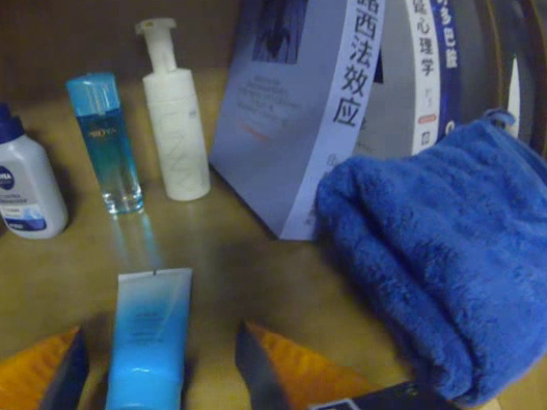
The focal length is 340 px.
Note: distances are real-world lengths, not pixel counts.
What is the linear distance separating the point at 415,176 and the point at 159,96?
20.0 centimetres

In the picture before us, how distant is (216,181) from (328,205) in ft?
0.511

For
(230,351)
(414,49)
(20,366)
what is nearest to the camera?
(20,366)

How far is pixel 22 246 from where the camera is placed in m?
0.231

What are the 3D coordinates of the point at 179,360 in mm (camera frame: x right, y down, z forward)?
(-35, 76, 126)

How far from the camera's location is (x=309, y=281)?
20.8 centimetres

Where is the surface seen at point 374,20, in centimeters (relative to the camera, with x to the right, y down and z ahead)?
(7.7, -13.1, 18.3)

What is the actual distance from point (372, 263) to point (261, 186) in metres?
0.119

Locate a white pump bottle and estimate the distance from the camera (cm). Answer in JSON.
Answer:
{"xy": [175, 119], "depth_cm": 26.0}

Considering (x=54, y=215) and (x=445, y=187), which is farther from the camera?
(x=54, y=215)

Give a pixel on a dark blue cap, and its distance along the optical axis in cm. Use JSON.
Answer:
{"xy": [1, 128], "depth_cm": 18.5}

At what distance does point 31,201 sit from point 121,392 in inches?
7.81

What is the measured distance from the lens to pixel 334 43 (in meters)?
0.186

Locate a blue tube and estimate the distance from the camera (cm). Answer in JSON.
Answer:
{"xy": [147, 348], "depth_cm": 12.3}

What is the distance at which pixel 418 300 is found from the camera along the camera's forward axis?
140mm

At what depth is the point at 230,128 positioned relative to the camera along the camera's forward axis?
0.310m

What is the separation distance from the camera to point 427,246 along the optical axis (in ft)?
0.474

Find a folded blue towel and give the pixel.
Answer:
(463, 243)

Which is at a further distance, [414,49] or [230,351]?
[414,49]

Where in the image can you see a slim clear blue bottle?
[107,143]

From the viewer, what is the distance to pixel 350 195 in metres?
0.197

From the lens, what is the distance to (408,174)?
18.8 cm
